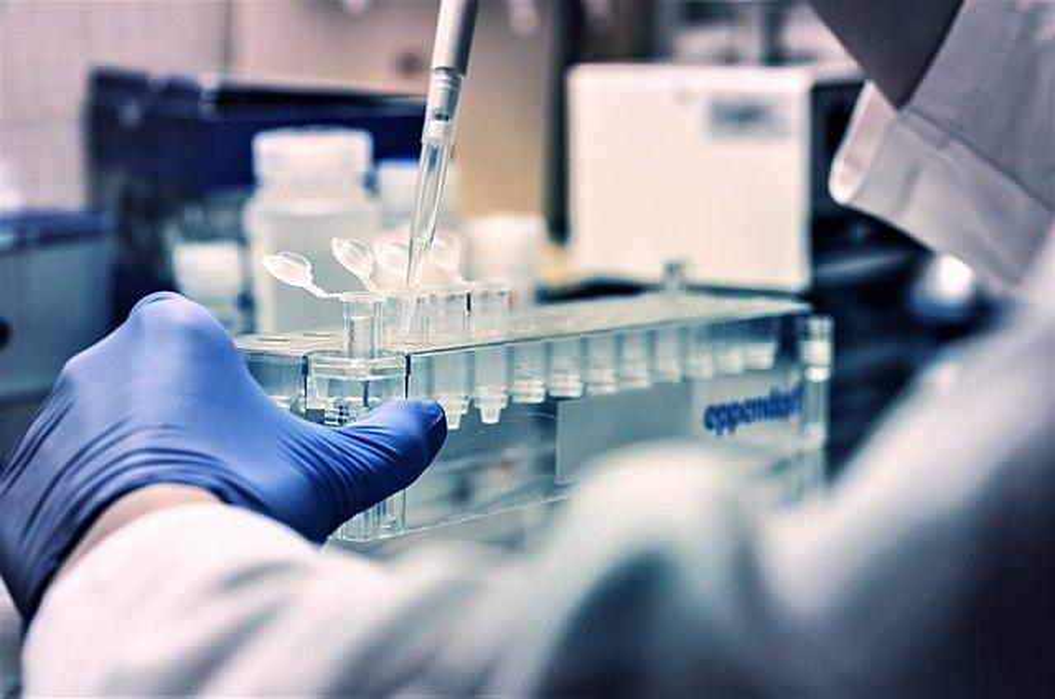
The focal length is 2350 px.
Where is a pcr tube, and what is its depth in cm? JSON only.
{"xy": [452, 360], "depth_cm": 67.2}
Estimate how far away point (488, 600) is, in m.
0.50
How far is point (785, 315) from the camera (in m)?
0.79
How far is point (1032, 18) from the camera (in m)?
0.79
